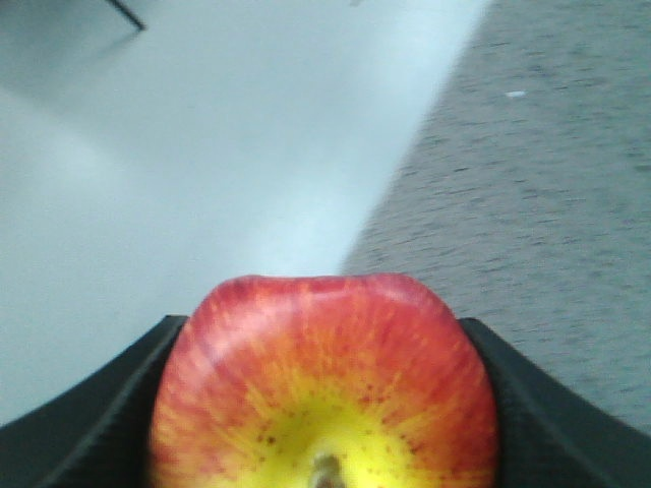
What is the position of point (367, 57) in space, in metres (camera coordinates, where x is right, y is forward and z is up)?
(0.113, 1.278, 0.427)

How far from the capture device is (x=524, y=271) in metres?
0.241

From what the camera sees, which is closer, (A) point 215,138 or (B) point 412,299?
(B) point 412,299

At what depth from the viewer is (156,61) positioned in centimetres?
129.0

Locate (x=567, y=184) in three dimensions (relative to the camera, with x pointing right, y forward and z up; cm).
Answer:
(12.0, 25.0, 2.0)

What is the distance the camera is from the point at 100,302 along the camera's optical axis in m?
1.204

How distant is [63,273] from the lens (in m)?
1.193

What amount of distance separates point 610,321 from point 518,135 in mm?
100

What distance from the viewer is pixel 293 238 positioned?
1.170 m

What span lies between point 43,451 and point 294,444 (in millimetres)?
38

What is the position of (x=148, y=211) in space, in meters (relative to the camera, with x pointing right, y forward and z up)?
(-0.418, 1.205, 0.033)

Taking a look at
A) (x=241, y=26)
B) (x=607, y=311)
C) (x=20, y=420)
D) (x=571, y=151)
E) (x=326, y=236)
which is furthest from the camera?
(x=241, y=26)

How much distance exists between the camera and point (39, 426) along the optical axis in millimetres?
74

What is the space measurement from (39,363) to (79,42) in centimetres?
81.5

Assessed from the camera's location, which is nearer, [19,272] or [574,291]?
[574,291]

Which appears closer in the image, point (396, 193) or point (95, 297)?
point (396, 193)

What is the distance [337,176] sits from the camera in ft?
3.981

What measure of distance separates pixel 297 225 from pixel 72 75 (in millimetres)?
704

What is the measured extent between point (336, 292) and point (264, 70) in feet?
4.184

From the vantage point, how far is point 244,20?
130.1 centimetres

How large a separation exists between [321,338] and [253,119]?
1.207m

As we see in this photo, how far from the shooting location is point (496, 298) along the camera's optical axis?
0.785ft

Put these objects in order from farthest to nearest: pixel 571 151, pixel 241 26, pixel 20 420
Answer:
pixel 241 26 > pixel 571 151 > pixel 20 420
